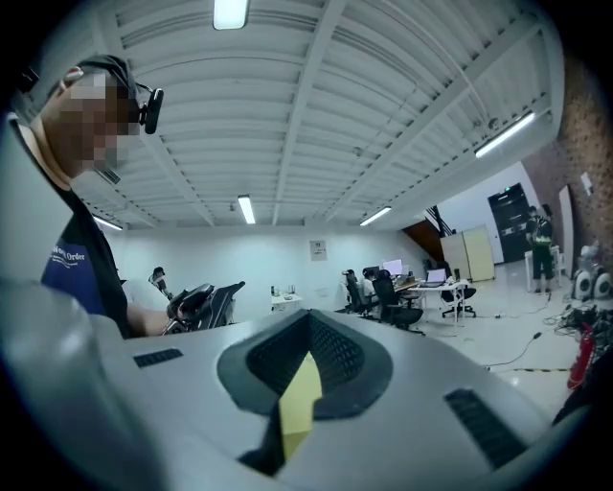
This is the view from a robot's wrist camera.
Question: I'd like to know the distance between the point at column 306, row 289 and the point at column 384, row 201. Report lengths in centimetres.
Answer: Around 321.5 cm, point to point.

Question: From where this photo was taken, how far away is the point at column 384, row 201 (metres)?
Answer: 3.664 m or so.

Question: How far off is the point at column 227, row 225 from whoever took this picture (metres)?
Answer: About 3.805 m from the camera.

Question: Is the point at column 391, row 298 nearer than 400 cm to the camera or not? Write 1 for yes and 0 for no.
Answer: 1

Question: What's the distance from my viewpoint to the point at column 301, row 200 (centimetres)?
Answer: Around 332.3 cm.

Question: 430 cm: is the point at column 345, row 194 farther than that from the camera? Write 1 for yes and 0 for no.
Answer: 0

